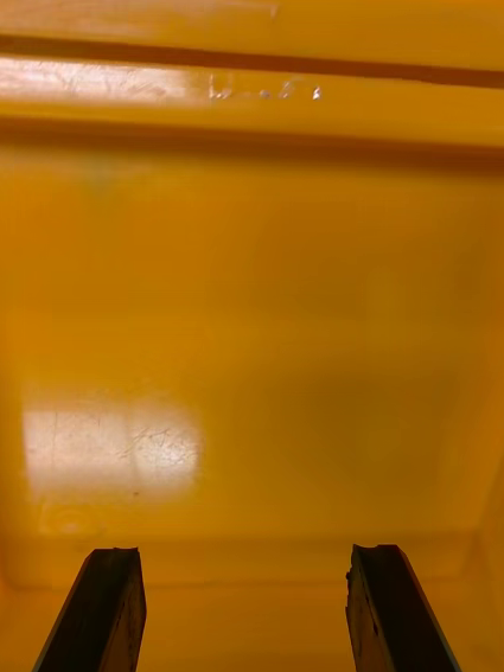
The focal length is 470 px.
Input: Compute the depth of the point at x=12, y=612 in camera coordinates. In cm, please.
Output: I'd say 28.4cm.
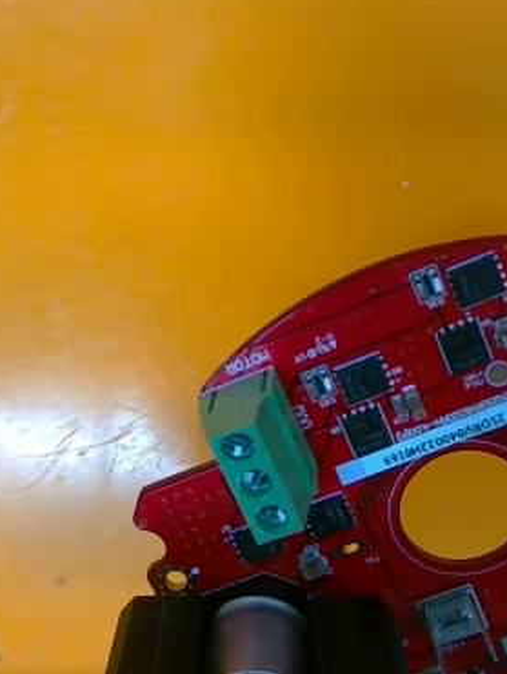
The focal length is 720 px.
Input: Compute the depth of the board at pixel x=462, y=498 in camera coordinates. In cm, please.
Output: I'd say 15.9cm.
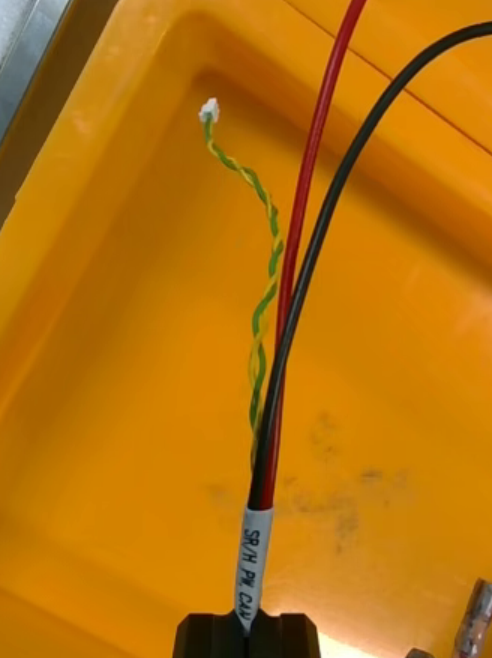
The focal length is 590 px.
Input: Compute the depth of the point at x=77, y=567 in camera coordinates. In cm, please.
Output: I'd say 29.2cm.
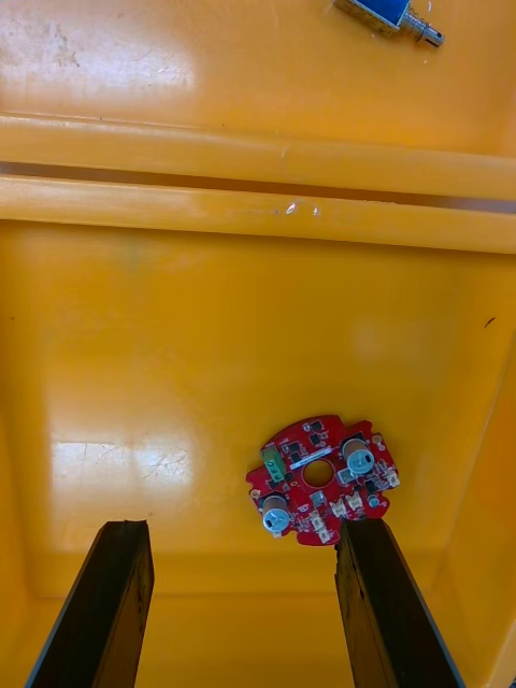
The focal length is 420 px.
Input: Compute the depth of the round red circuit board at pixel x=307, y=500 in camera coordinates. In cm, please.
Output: I'd say 26.8cm.
